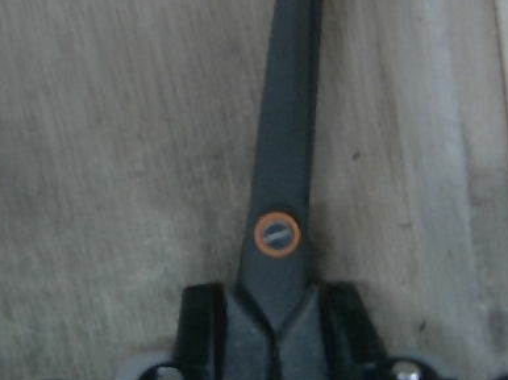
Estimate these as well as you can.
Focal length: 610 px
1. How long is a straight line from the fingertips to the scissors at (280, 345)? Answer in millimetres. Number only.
25
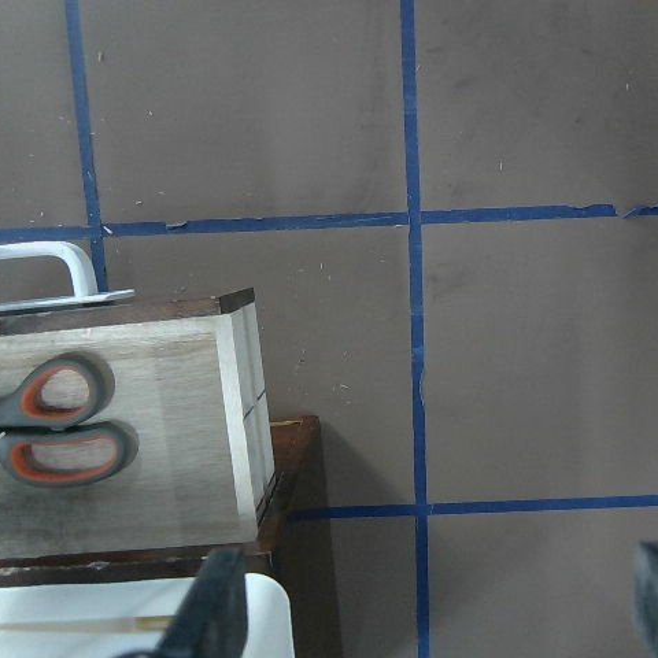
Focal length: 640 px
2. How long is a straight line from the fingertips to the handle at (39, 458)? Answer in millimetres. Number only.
290
